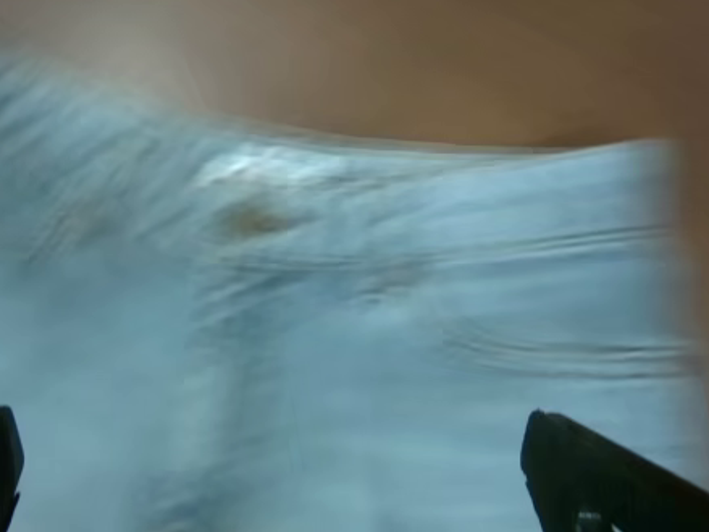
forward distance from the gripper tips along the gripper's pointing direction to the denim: 14.5 cm
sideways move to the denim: 0.6 cm left
